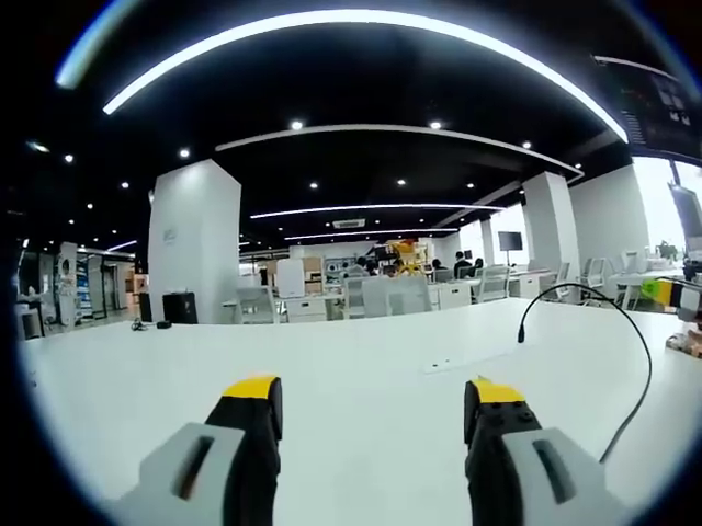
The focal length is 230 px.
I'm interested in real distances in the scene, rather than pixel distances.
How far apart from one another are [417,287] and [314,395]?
4.174 feet

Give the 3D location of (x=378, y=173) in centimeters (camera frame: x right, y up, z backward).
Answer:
(17.1, 178.5, -402.5)

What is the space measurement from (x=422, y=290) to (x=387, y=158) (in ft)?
9.227

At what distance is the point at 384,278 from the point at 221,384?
1.268 metres

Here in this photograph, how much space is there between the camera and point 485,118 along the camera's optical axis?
2.368 meters

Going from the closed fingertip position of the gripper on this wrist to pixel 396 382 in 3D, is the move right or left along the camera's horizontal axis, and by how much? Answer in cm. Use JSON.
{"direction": "right", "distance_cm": 4.8}

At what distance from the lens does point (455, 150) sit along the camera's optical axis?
126.14 inches

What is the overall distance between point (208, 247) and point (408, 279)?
2.276 meters

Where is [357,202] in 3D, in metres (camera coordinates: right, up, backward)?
(-0.298, 1.600, -5.287)

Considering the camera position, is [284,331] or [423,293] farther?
[423,293]

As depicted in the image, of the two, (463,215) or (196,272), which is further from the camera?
(463,215)

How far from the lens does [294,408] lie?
287 mm

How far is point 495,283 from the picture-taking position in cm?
242.5

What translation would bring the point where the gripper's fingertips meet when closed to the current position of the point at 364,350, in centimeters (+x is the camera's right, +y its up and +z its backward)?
(-1.0, -15.1, -43.6)

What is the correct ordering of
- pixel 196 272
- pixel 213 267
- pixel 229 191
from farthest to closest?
pixel 229 191 > pixel 213 267 > pixel 196 272

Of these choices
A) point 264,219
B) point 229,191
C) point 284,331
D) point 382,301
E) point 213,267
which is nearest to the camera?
point 284,331

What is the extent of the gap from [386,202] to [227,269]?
3.711 metres

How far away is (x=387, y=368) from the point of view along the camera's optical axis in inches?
16.98

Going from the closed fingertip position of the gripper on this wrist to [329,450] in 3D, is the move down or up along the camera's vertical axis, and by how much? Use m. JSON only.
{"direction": "down", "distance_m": 0.148}

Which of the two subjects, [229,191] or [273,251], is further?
[273,251]

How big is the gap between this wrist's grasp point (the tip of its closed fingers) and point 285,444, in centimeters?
19.4

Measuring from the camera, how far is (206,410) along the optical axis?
0.239 m

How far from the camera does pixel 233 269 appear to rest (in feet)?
9.234

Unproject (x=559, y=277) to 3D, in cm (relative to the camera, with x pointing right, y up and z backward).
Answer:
(268.6, -10.7, -245.7)

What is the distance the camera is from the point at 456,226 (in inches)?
211.67

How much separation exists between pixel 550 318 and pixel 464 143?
3292 millimetres

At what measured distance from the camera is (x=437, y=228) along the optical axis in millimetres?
5390
